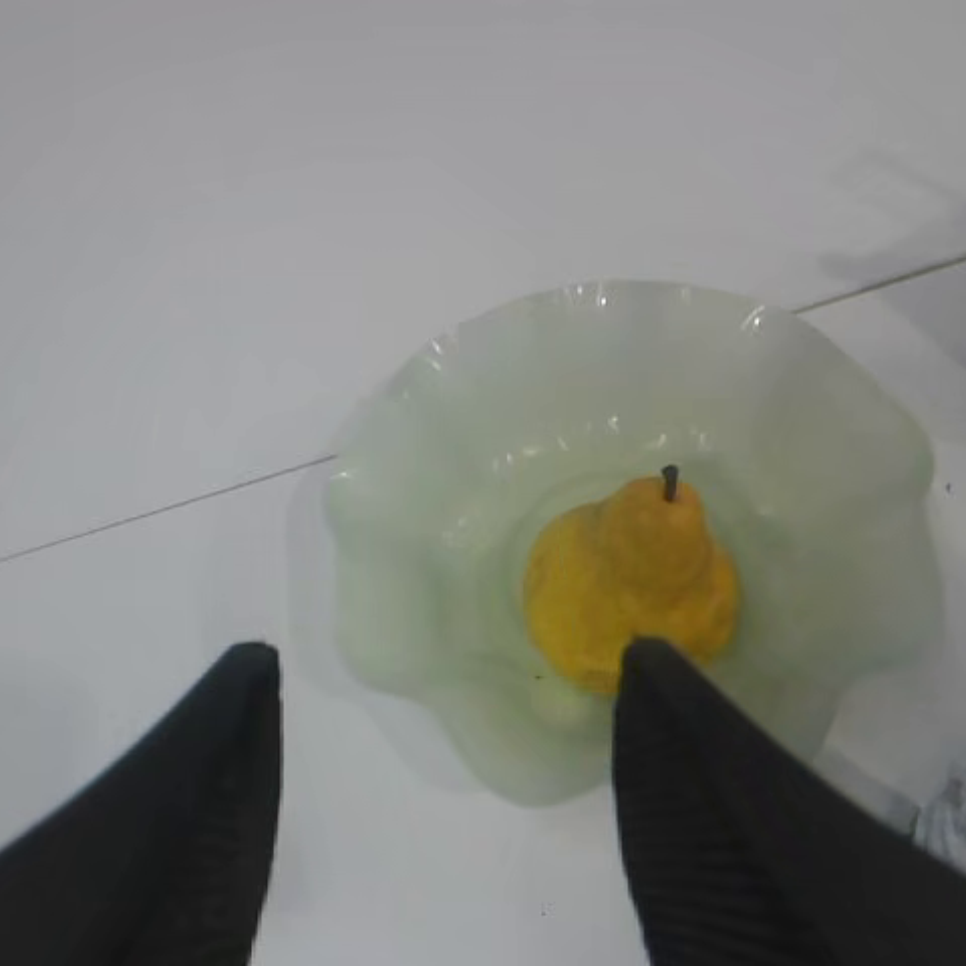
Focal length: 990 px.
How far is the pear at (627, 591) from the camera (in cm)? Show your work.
Actual size ≈ 7.5 cm
Edge pixels: (530, 638), (723, 547)
Size in pixels = √((723 − 530)² + (638 − 547)²) = 213 px
Distance from the camera = focal length × actual size ÷ size in pixels = 990 × 7.5 ÷ 213 = 34.9 cm
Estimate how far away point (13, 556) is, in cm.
47.2
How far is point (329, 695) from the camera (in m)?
0.40
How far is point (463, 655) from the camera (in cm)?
38.8
